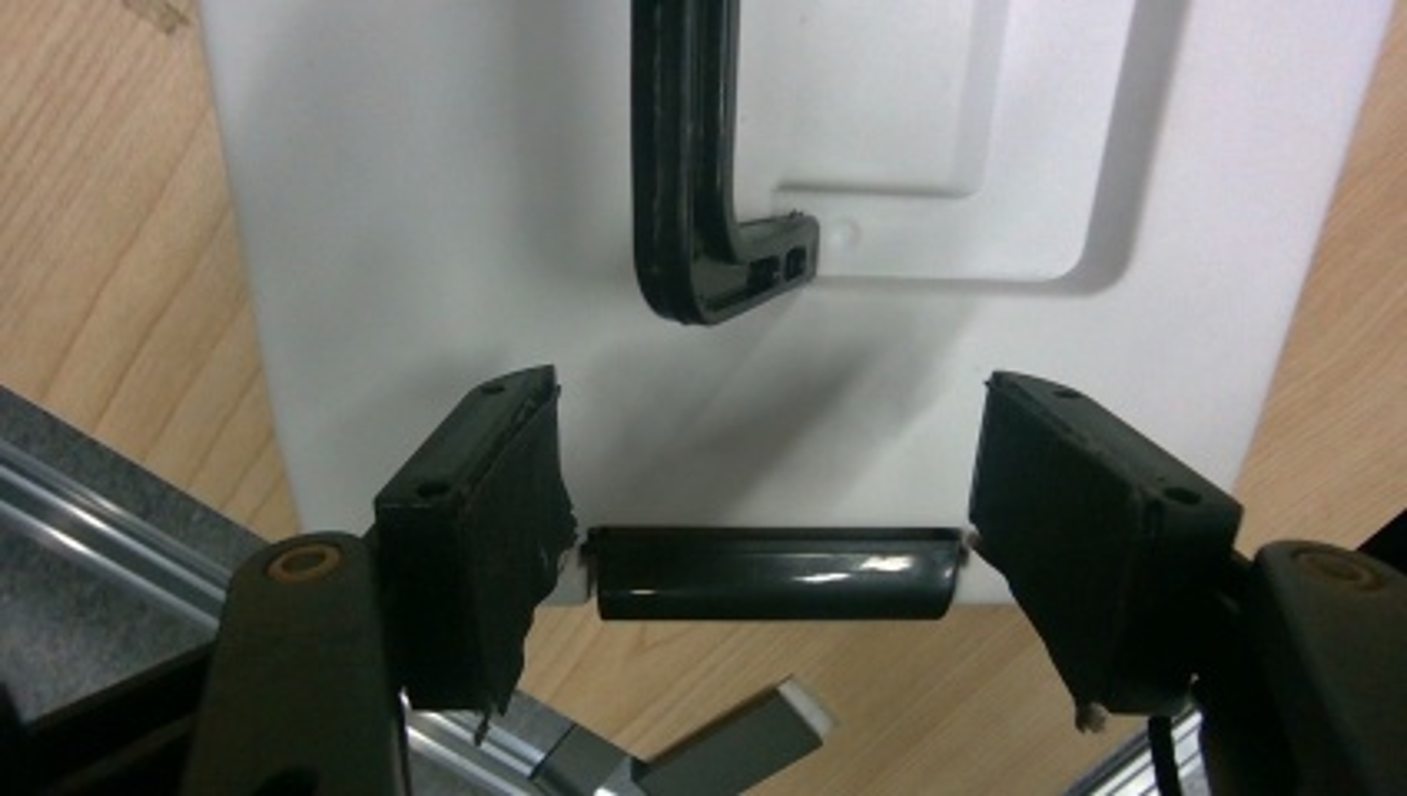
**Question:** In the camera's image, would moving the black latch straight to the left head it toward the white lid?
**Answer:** yes

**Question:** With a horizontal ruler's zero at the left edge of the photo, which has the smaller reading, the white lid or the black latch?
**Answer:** the white lid

